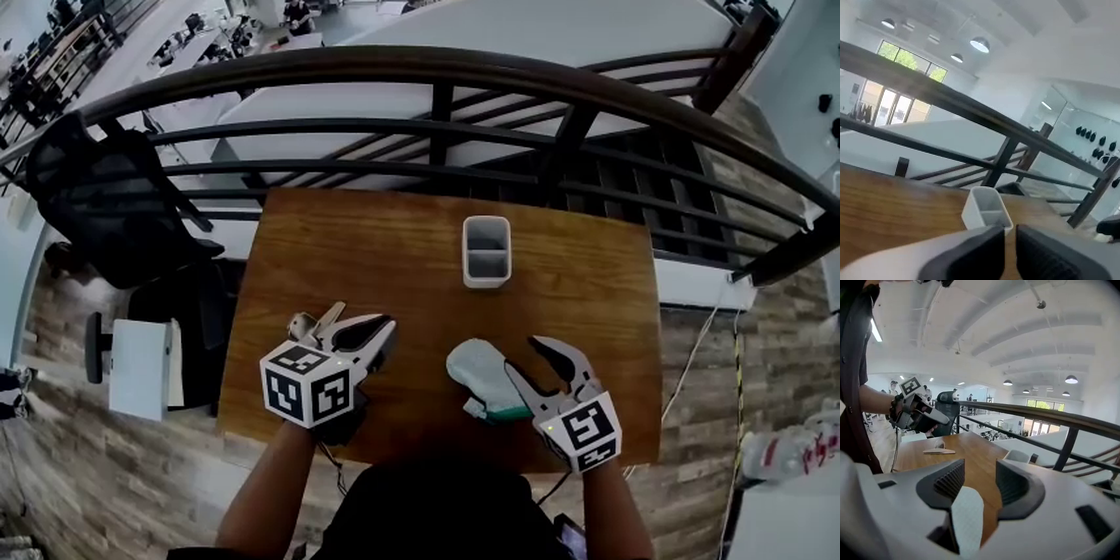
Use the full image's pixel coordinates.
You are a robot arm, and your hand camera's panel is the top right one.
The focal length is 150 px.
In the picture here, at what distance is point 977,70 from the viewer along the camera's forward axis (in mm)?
6234

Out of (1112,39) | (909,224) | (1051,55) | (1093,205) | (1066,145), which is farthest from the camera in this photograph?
(1066,145)

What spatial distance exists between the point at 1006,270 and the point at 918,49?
22.617 ft

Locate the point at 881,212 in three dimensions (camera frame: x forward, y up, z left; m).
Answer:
(0.301, -0.155, 0.225)

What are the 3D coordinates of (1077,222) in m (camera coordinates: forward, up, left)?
(1.483, -1.028, -1.177)

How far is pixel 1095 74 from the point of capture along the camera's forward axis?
6.432 feet

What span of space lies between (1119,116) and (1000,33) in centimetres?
452.3

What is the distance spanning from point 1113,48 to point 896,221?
3.22 metres

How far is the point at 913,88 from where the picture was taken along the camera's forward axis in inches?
18.41

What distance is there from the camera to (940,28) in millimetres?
5181

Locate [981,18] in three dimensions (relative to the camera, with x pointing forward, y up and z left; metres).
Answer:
(4.255, 3.871, 0.107)

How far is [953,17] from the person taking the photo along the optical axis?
4.67 m

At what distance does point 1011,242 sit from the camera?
1.212ft

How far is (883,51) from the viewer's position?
5371 millimetres

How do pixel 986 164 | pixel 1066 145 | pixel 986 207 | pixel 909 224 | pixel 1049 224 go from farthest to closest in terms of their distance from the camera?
1. pixel 1066 145
2. pixel 986 164
3. pixel 1049 224
4. pixel 986 207
5. pixel 909 224

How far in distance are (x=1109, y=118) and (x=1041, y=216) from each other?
4.12 m

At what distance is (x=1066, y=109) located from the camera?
418.1 cm

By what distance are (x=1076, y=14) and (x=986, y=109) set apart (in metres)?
3.77

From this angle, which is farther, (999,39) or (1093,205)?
(999,39)

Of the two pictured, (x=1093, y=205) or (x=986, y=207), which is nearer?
(x=986, y=207)

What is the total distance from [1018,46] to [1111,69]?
3497mm

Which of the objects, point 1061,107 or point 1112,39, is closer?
point 1112,39

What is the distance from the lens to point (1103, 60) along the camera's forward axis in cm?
186.5
